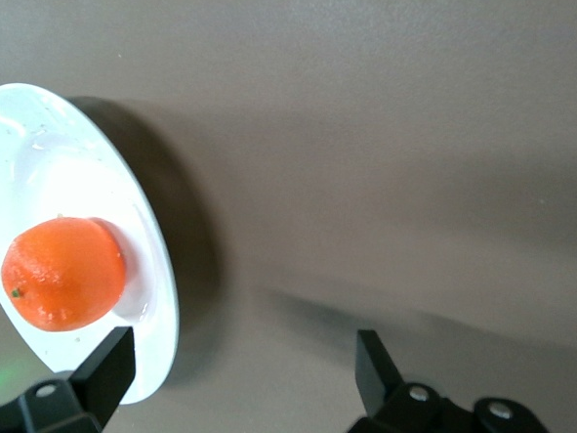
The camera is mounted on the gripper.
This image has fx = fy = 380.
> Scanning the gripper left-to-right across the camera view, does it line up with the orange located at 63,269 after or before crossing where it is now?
Before.
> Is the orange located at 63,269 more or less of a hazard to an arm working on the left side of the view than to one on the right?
More.
